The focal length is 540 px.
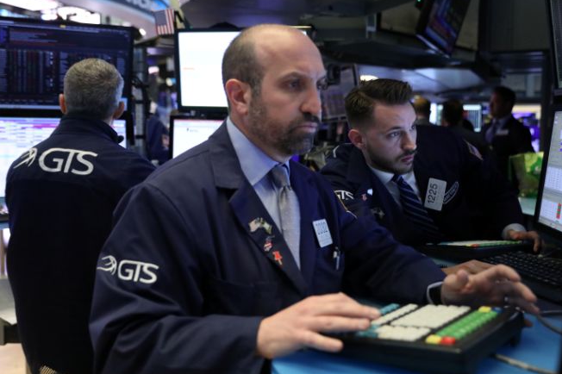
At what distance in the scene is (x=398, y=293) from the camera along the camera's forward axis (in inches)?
51.9

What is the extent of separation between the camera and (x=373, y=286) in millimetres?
1388

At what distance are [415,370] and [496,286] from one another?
1.15 ft

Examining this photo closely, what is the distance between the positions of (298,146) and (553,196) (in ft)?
3.00

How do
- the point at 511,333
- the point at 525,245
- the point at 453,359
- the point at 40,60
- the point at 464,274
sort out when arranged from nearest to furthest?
the point at 453,359
the point at 511,333
the point at 464,274
the point at 525,245
the point at 40,60

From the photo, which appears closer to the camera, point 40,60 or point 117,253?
point 117,253

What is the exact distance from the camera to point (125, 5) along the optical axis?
23.9 feet

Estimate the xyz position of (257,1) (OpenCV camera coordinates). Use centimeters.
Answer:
(-13, -102, 293)

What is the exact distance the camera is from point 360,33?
3.68 m

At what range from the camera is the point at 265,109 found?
4.12 feet

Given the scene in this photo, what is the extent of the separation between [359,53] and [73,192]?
4.15m

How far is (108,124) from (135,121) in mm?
1541

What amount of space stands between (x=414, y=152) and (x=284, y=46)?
36.9 inches

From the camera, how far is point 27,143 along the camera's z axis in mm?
2799

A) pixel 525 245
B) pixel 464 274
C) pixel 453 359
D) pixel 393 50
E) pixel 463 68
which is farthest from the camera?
pixel 463 68

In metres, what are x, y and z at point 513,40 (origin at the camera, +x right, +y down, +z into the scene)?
(2.59, -1.63, 5.92)

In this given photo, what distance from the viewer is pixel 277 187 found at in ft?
4.23

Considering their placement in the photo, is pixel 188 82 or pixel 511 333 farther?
pixel 188 82

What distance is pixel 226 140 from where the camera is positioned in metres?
1.28

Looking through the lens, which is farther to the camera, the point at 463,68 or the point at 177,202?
the point at 463,68

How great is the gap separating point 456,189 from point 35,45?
7.19ft

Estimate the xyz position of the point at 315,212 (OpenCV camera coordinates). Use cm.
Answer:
(8, 6, 133)

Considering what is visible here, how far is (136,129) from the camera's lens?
3629mm
